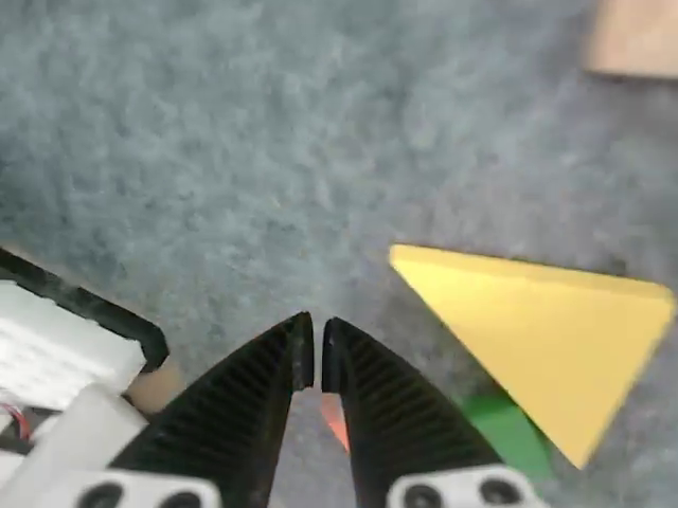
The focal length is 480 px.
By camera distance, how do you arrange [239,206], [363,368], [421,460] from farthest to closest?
1. [239,206]
2. [363,368]
3. [421,460]

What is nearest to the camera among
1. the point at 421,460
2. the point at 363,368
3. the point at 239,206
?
the point at 421,460

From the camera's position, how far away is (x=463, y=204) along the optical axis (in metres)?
0.126

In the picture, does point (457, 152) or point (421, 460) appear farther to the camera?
point (457, 152)

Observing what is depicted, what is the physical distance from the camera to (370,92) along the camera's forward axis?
114 mm

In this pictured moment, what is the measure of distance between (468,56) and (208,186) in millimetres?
74

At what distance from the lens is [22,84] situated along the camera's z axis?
0.122 meters

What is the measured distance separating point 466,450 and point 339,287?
0.227 feet

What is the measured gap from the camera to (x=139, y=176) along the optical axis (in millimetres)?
133

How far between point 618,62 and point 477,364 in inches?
3.80

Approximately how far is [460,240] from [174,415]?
8.4cm

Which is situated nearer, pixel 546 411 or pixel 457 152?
pixel 457 152

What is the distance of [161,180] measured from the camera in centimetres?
13.3

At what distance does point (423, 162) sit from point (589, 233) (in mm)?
48

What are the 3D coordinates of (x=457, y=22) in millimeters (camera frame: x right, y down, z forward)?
(27, -49, 105)

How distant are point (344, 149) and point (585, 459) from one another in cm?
14.6

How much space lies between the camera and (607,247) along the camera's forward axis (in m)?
0.129

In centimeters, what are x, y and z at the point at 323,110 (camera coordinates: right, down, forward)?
(-0.2, -3.4, 11.8)

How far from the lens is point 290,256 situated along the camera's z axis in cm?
14.2

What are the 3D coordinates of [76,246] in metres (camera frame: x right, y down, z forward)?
(-0.080, -0.001, 0.151)

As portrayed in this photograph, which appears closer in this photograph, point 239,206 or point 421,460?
point 421,460

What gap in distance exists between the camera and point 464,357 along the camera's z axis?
0.514 feet

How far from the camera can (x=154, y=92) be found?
0.120 metres
